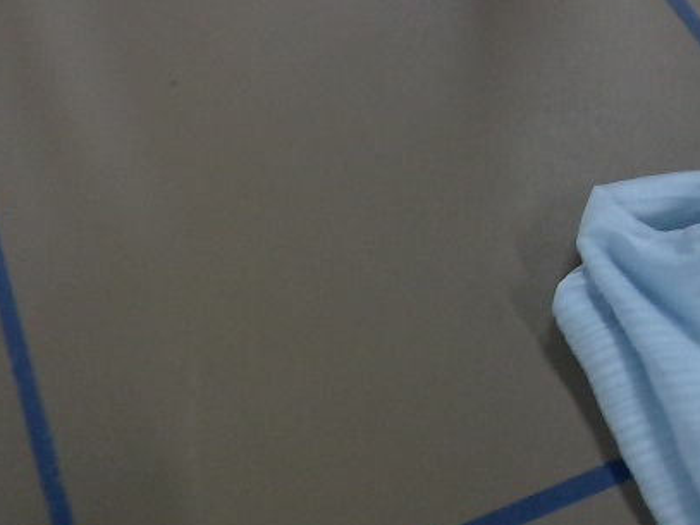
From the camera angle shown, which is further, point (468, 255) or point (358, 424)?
point (468, 255)

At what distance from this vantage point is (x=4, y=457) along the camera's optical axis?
0.37 metres

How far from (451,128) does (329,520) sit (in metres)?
0.21

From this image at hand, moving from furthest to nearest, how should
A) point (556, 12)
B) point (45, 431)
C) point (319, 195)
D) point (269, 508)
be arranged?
point (556, 12) > point (319, 195) > point (45, 431) > point (269, 508)

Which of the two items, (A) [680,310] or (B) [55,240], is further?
(B) [55,240]

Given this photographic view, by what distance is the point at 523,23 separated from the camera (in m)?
0.45

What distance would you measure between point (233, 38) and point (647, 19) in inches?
9.14

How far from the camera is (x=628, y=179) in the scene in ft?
1.32

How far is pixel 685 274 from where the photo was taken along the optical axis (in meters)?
0.38

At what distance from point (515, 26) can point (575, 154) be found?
0.09 m

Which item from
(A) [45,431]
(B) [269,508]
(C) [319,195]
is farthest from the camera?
(C) [319,195]

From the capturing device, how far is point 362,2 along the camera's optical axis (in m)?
0.47

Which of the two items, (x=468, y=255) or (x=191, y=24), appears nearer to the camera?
(x=468, y=255)

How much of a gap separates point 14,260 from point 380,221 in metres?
0.19

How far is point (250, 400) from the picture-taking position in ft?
1.23

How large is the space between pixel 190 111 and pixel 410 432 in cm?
21.6

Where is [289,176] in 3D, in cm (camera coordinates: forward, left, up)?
(42.2, 3.2, 4.5)

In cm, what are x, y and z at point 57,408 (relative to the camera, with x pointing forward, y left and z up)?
(37.9, 13.9, -7.0)

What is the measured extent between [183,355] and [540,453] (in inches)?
6.80

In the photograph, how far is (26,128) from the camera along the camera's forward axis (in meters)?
0.45

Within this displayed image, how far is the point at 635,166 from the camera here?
407 mm

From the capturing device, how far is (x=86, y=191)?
0.43 metres

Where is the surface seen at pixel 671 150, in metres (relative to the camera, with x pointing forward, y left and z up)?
(0.409, -0.164, 0.057)
